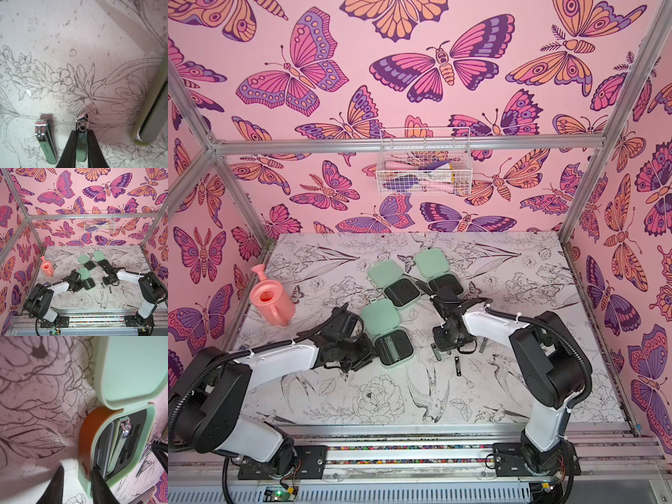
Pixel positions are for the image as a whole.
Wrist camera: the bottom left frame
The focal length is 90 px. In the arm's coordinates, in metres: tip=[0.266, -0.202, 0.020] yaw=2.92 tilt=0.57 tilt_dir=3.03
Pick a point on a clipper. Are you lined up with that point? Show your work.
Clipper: at (119, 440)
Where the gripper would land: (73, 465)
Gap right in the image ≈ 0.048 m
Gap up in the image ≈ 0.022 m
Image right, in the arm's axes = (cos(yaw), sin(yaw)) = (cos(2.92), sin(2.92)) = (-0.976, 0.220)
Image up, in the arm's axes = (-sin(yaw), cos(yaw)) = (-0.220, -0.976)
Move = gap right × image right + gap up × image up = 0.048 × (-0.976, 0.220) + 0.022 × (-0.220, -0.976) = (-0.052, -0.011) m
Target = tip + move = (0.266, -0.202) + (-0.052, -0.011) = (0.214, -0.213) m
Distance to move = √((-0.052)² + (-0.011)²) = 0.053 m
Lined up (within 0.02 m)? 0.053 ≥ 0.02, so no
